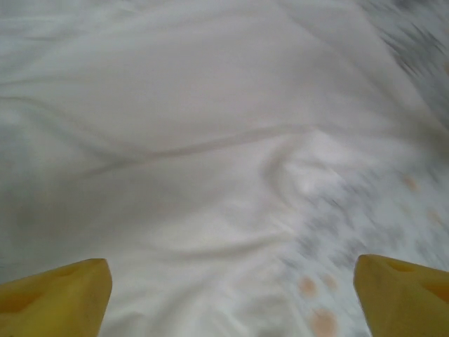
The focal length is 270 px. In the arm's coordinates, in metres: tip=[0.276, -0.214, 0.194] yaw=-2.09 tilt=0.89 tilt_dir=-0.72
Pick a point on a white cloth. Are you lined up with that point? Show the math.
White cloth: pixel (197, 140)
Going straight down, the gripper lands at: (186, 280)
Error right in the picture ~ 0.005 m
Error up in the picture ~ 0.146 m
Picture right, in the arm's axes = (cos(yaw), sin(yaw)) = (cos(-2.09), sin(-2.09)) = (-0.496, -0.868)
Picture up, in the arm's axes = (-sin(yaw), cos(yaw)) = (0.868, -0.496)
Move = error right * picture right + error up * picture up = 0.005 * (-0.496, -0.868) + 0.146 * (0.868, -0.496) = (0.124, -0.077) m
Target = tip + move = (0.276, -0.214) + (0.124, -0.077) = (0.400, -0.291) m
Distance to move = sqrt(0.124**2 + (-0.077)**2) = 0.146 m
Lined up (within 0.02 m)? 0.146 >= 0.02, so no
